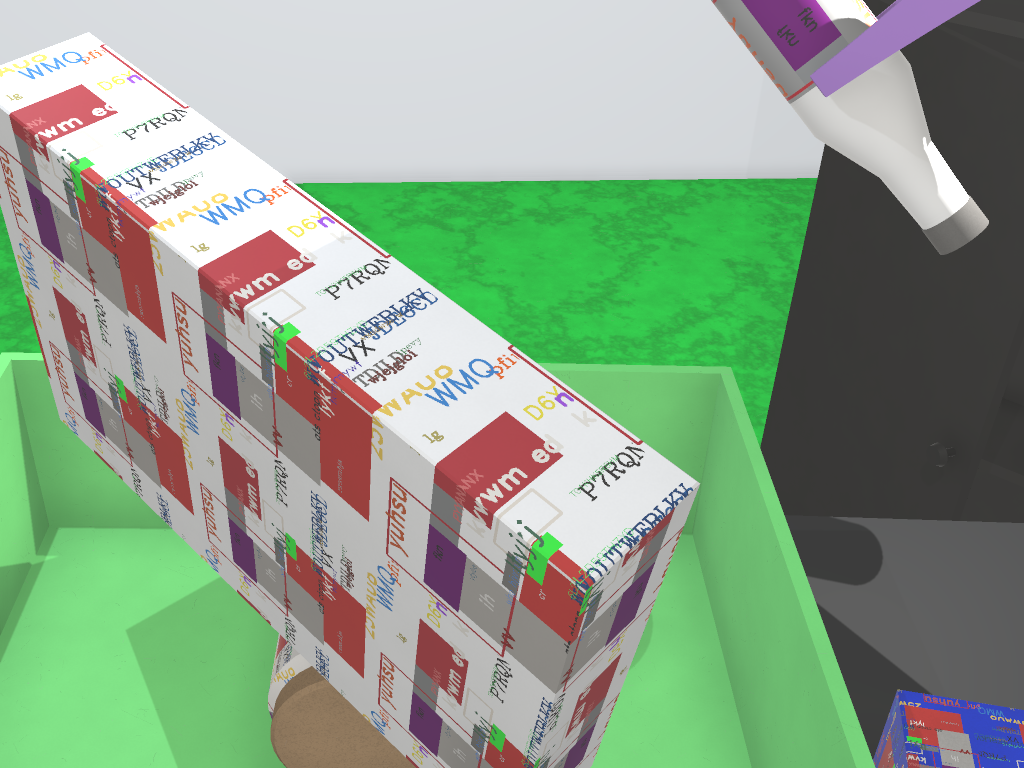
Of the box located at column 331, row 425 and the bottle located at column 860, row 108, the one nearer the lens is the box.
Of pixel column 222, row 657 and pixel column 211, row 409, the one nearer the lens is pixel column 211, row 409.
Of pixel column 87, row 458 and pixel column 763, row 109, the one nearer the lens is pixel column 87, row 458.
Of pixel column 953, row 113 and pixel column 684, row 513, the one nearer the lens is pixel column 684, row 513.
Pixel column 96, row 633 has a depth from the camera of 24 inches.
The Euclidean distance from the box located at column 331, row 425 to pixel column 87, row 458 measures 14 inches.
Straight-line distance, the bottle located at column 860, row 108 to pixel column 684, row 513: 13 inches.
